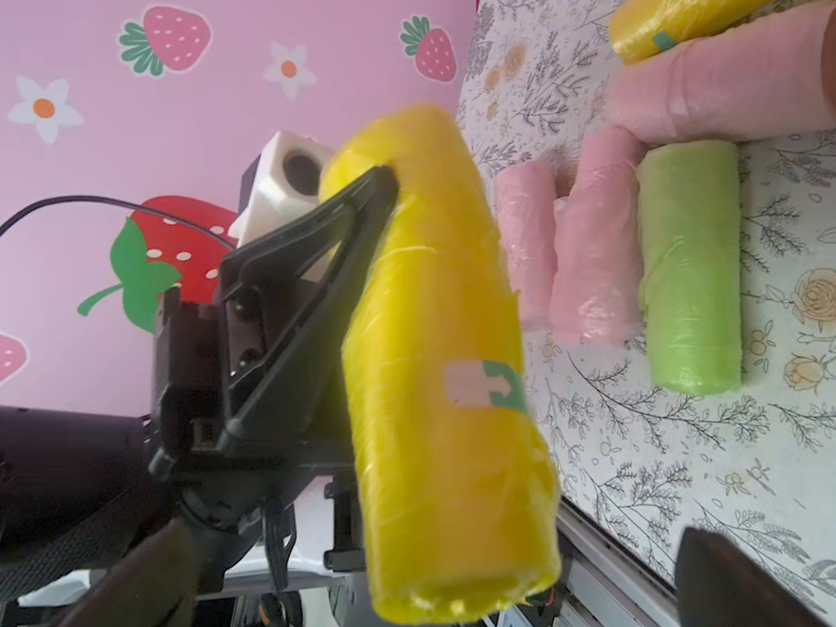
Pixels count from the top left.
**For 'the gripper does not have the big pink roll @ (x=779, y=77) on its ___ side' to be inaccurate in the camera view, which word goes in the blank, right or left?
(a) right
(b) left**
a

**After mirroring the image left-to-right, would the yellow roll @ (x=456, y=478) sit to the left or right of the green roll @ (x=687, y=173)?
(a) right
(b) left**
a

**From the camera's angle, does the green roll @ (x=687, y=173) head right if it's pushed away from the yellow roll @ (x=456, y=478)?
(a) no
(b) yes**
b

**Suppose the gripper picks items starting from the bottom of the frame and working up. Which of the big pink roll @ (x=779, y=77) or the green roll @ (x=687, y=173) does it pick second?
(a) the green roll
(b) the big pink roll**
b

